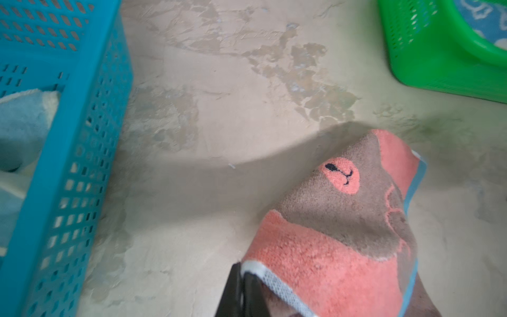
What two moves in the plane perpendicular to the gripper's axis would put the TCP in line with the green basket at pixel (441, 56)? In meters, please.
Go 0.244 meters right and 0.089 meters up.
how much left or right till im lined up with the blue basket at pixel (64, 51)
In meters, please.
Just about 0.197 meters left.
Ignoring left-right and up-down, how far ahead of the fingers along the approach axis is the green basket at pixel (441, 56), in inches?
Roughly 7.0 inches ahead of the tips.
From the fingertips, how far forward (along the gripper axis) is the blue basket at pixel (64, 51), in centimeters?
Around 16.5 centimeters forward.
